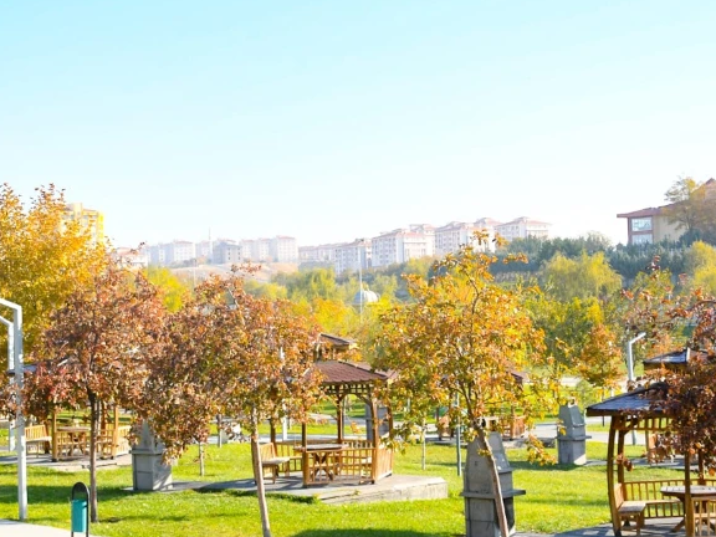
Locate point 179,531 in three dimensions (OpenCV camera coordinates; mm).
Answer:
(-2885, 4253, 17609)

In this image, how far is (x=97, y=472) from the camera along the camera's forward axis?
84.6 feet

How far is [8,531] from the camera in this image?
17.3 m

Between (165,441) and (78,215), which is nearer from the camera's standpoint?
(165,441)

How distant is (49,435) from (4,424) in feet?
37.9

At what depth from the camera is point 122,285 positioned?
1984cm

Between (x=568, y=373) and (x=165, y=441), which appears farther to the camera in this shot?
(x=568, y=373)

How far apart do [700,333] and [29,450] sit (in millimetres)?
22876

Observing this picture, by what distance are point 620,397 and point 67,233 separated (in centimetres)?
2230

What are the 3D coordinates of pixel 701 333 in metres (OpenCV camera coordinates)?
(3.54, 0.67, 11.48)

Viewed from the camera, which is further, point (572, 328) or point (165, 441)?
point (572, 328)

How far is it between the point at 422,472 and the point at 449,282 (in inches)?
508

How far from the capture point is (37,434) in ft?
96.6

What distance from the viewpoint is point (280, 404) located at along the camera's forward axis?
1618 cm

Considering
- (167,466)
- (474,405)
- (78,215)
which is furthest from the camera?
(78,215)

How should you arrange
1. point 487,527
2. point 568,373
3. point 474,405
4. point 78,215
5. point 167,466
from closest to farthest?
point 474,405, point 487,527, point 167,466, point 78,215, point 568,373

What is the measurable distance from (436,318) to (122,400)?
7296 millimetres

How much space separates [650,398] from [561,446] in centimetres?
1796

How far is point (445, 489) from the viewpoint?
22.1m

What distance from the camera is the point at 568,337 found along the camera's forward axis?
45224 mm

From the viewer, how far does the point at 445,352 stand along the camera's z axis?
44.4ft

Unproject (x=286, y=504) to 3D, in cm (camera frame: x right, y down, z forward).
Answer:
(-132, 436, 2023)

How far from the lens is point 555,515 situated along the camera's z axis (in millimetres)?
19059
